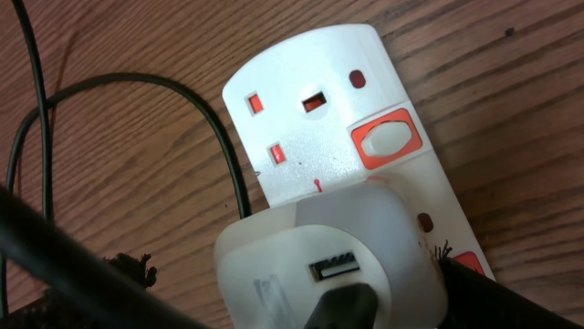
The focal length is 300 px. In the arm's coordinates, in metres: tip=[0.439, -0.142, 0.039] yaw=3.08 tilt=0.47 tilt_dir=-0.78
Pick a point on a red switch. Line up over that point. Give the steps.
Red switch: pixel (385, 138)
Spot straight below the gripper: (288, 271)
Error right in the picture ~ 0.026 m
Error up in the picture ~ 0.042 m
Picture right, in the arm's axes = (cos(yaw), sin(yaw)) = (cos(3.08), sin(3.08)) = (-0.998, 0.062)
Picture up, in the arm's axes = (-sin(yaw), cos(yaw)) = (-0.062, -0.998)
Move = error right * picture right + error up * picture up = 0.026 * (-0.998, 0.062) + 0.042 * (-0.062, -0.998) = (-0.029, -0.040) m
New position = tip + move = (0.439, -0.142) + (-0.029, -0.040) = (0.410, -0.182) m
Distance to move = sqrt((-0.029)**2 + (-0.040)**2) = 0.049 m
Lined up to begin with (within 0.02 m)? 0.049 >= 0.02, so no
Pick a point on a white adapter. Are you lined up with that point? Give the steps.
White adapter: pixel (318, 251)
Spot straight below the gripper: (288, 271)
Error right in the picture ~ 0.012 m
Error up in the picture ~ 0.013 m
Picture right, in the arm's axes = (cos(yaw), sin(yaw)) = (cos(3.08), sin(3.08)) = (-0.998, 0.062)
Picture up, in the arm's axes = (-sin(yaw), cos(yaw)) = (-0.062, -0.998)
Move = error right * picture right + error up * picture up = 0.012 * (-0.998, 0.062) + 0.013 * (-0.062, -0.998) = (-0.013, -0.012) m
New position = tip + move = (0.439, -0.142) + (-0.013, -0.012) = (0.426, -0.154) m
Distance to move = sqrt((-0.013)**2 + (-0.012)**2) = 0.018 m
Lined up (within 0.02 m)? 0.018 < 0.02, so yes
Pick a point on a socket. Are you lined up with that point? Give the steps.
Socket: pixel (310, 100)
Spot straight below the gripper: (288, 271)
Error right in the picture ~ 0.000 m
Error up in the picture ~ 0.055 m
Picture right, in the arm's axes = (cos(yaw), sin(yaw)) = (cos(3.08), sin(3.08)) = (-0.998, 0.062)
Picture up, in the arm's axes = (-sin(yaw), cos(yaw)) = (-0.062, -0.998)
Move = error right * picture right + error up * picture up = 0.000 * (-0.998, 0.062) + 0.055 * (-0.062, -0.998) = (-0.003, -0.055) m
New position = tip + move = (0.439, -0.142) + (-0.003, -0.055) = (0.436, -0.197) m
Distance to move = sqrt((-0.003)**2 + (-0.055)**2) = 0.055 m
Lined up (within 0.02 m)? 0.055 >= 0.02, so no
